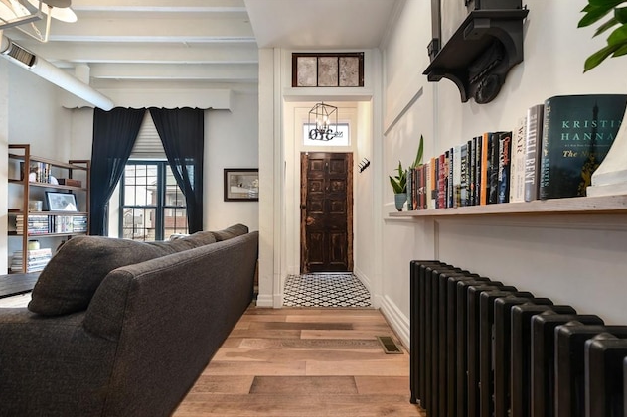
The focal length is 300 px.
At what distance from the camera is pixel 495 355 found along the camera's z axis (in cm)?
84

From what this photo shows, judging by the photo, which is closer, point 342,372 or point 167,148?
point 342,372

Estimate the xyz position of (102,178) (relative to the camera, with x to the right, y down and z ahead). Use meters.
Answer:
(-3.33, -0.48, 4.77)

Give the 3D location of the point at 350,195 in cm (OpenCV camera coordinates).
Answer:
(65, -24, 534)

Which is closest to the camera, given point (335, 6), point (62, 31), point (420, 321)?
point (420, 321)

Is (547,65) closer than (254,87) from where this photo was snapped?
Yes

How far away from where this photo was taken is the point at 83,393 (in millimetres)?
1008

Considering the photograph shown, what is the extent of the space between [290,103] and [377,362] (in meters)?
4.27

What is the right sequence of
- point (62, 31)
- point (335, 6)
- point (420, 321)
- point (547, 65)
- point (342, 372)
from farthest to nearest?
point (62, 31)
point (335, 6)
point (342, 372)
point (420, 321)
point (547, 65)

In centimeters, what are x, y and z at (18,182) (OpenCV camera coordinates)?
(-377, -34, 386)

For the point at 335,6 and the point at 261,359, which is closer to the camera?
the point at 261,359

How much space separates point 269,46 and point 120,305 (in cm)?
304

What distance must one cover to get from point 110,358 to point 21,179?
176 inches

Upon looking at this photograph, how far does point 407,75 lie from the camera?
7.65 feet

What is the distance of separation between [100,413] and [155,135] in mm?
4665

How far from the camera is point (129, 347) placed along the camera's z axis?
3.49 ft

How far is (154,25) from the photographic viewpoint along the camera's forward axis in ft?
11.3

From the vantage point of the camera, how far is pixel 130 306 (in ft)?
3.40

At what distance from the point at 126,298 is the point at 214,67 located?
13.9 ft

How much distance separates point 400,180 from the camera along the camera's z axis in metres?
2.03

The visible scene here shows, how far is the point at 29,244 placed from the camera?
13.1 feet

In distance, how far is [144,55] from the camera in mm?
3951

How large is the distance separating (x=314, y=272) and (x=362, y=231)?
1375 mm
